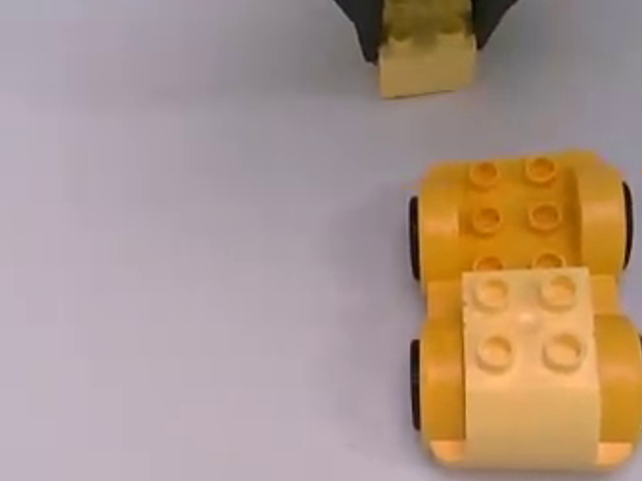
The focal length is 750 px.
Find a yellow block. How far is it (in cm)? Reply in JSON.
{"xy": [426, 39], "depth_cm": 25.2}
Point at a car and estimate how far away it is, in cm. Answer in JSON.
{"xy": [527, 315], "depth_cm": 19.0}
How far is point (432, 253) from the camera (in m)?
0.22
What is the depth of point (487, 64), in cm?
26.6
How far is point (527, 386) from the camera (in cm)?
18.5
